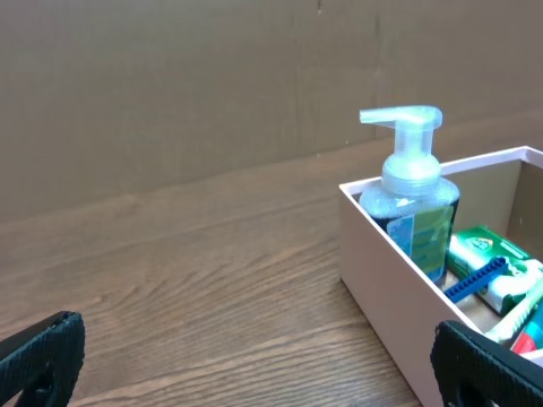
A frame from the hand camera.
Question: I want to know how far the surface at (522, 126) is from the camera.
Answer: 65.9 cm

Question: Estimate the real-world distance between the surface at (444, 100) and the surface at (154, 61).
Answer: 51.7 cm

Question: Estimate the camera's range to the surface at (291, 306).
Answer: 34.1 cm

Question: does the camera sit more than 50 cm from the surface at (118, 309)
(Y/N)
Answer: N

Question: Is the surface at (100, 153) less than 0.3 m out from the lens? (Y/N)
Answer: N

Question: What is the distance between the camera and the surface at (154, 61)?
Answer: 52.5 cm

